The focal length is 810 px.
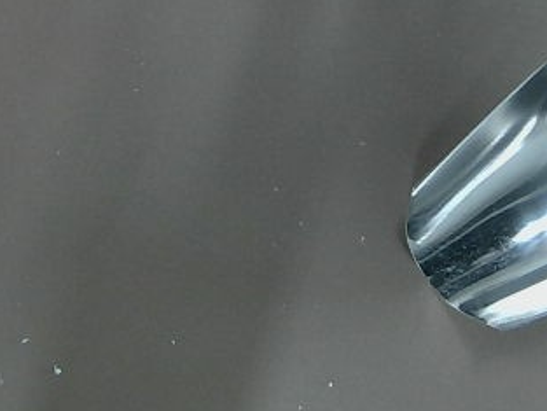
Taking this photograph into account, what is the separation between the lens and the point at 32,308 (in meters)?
0.361

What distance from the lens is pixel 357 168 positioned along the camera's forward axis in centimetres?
35.7

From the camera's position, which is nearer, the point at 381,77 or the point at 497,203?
the point at 497,203

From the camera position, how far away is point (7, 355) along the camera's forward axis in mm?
360

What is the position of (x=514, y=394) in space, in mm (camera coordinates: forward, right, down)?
(349, 103, 80)

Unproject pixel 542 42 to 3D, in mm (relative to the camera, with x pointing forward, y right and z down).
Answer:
(356, 121, -73)

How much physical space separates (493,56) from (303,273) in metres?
0.129

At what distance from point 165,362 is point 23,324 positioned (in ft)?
0.211

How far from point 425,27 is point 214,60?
97mm

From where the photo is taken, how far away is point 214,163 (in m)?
0.360

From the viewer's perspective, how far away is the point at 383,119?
358 mm

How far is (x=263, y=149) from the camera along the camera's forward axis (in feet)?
1.180

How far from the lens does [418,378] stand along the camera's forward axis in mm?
351

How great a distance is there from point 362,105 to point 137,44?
0.106 m

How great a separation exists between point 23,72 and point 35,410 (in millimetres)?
148

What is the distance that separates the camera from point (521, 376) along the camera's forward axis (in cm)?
34.9

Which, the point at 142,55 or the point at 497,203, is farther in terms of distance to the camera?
the point at 142,55

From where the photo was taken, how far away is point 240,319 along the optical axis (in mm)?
356

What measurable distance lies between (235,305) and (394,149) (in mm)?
98

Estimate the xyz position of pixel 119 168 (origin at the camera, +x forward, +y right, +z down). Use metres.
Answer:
(0.362, -0.068, -0.017)
